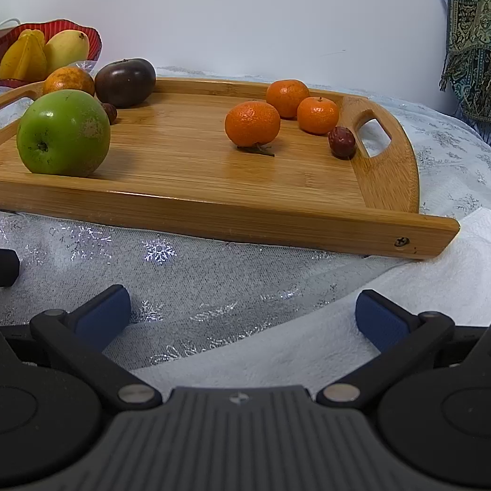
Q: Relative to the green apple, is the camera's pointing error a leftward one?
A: No
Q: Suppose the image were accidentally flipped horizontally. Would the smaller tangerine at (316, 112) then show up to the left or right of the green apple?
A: Left
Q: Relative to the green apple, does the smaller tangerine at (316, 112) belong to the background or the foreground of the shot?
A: The background
